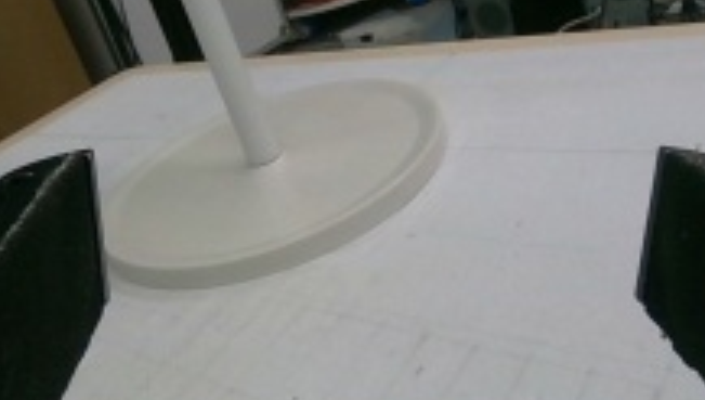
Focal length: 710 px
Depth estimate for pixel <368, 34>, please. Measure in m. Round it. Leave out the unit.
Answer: 2.93
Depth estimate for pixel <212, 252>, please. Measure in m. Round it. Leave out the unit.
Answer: 0.34
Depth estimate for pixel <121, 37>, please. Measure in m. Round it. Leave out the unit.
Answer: 1.53
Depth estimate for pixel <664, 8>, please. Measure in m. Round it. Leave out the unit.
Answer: 1.96
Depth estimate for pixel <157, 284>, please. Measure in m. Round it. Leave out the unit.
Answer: 0.34
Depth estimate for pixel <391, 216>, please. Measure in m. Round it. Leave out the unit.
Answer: 0.34
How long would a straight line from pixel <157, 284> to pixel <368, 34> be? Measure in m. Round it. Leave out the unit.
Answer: 2.69
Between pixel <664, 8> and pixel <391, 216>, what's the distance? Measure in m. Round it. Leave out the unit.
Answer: 1.89
